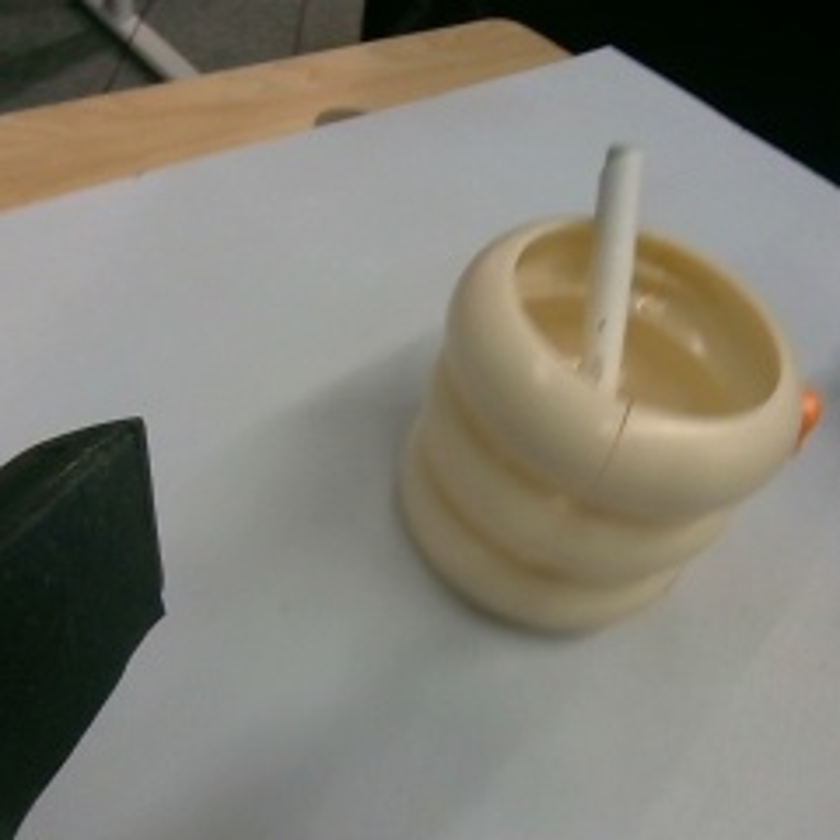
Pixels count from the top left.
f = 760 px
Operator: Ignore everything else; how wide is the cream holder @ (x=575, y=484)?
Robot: 12.7 cm.
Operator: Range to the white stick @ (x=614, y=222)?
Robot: 21.0 cm.
